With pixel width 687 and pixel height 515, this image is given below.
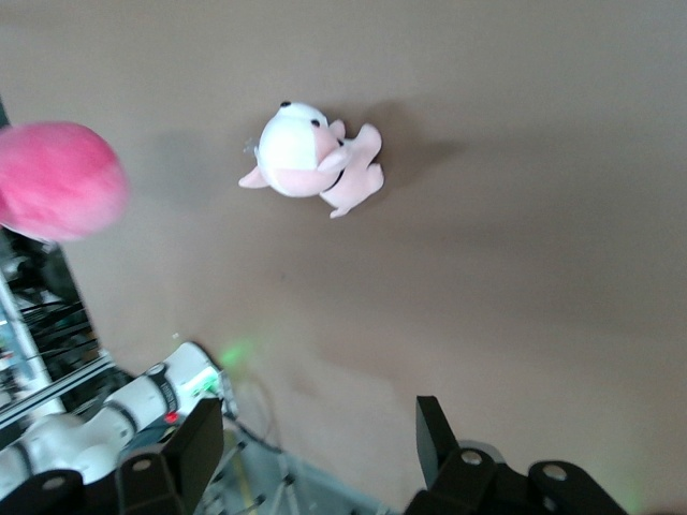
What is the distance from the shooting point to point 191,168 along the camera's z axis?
0.855 m

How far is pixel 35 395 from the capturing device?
144.7 centimetres

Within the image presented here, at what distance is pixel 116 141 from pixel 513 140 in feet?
2.958

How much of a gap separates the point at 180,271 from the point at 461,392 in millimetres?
720

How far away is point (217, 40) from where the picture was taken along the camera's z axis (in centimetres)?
69.0

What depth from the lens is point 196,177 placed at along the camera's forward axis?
33.64 inches

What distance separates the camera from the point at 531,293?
54.5 cm

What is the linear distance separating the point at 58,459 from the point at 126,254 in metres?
0.540

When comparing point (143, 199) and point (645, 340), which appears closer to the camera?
point (645, 340)

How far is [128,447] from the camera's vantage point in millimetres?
1045

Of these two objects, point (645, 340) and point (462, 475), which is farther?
point (645, 340)

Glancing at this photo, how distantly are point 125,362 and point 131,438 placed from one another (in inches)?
24.66

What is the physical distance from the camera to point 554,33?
0.429m

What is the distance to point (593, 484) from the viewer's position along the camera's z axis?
3.83 inches

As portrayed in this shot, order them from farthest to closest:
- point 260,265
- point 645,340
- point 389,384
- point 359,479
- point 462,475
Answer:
1. point 359,479
2. point 260,265
3. point 389,384
4. point 645,340
5. point 462,475

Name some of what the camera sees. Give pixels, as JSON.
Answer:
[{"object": "toy", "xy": [59, 179]}]

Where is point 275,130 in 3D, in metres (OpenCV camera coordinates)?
(-0.082, -0.150, 0.483)

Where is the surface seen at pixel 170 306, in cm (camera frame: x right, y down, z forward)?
(-48.0, 12.9, 112.9)
